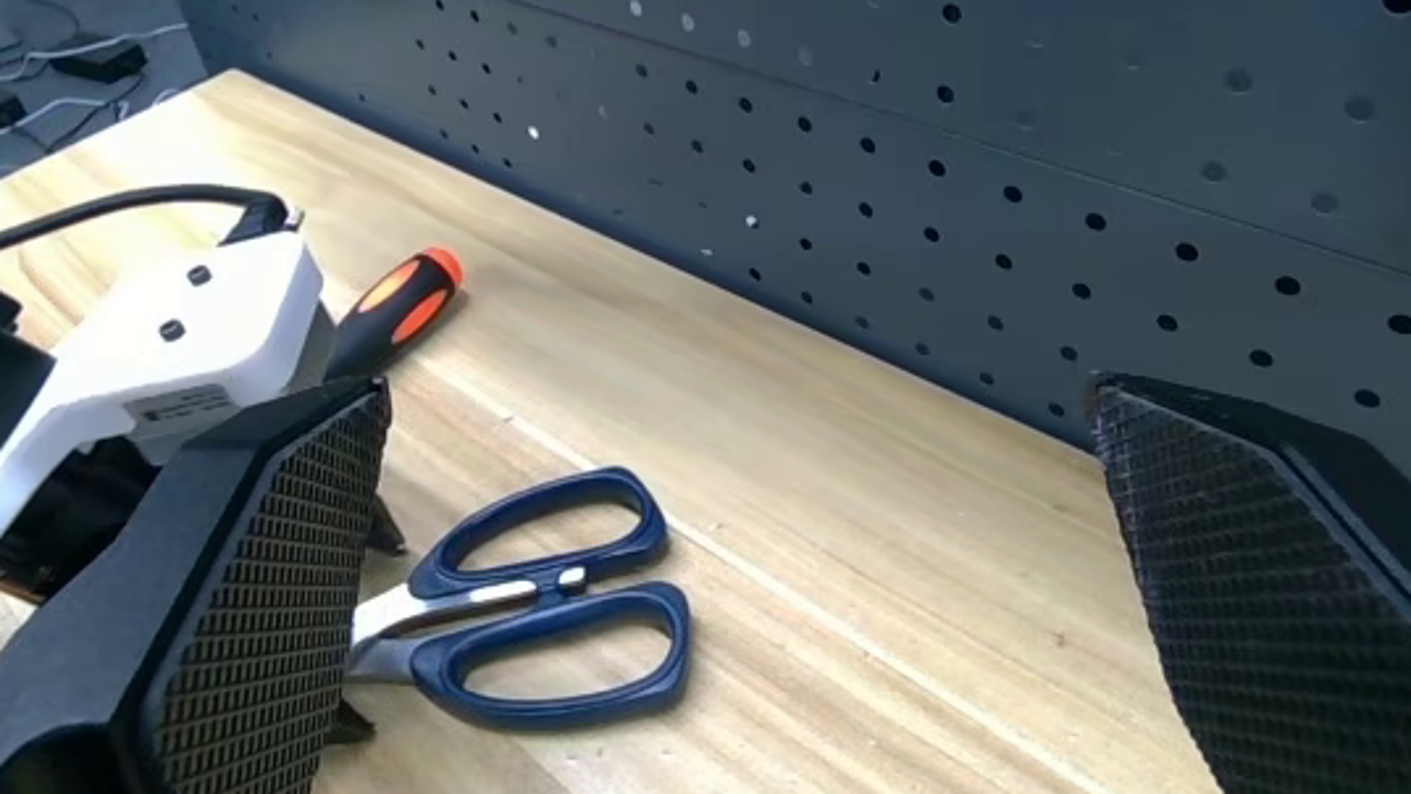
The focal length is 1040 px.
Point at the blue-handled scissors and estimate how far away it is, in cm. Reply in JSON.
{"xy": [442, 590], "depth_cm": 32.9}
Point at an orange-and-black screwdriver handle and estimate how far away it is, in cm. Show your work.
Pixel: (408, 301)
Edges: (366, 293), (414, 341)
Span in the image = sqrt((414 - 366)^2 + (341 - 293)^2) = 68 px
Real span ≈ 2.7 cm
Depth = focal length * real span / span in the image = 1040 * 2.7 / 68 = 41.3 cm
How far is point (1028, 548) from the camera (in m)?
0.34
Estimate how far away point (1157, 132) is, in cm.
28.3
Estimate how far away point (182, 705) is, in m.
0.06
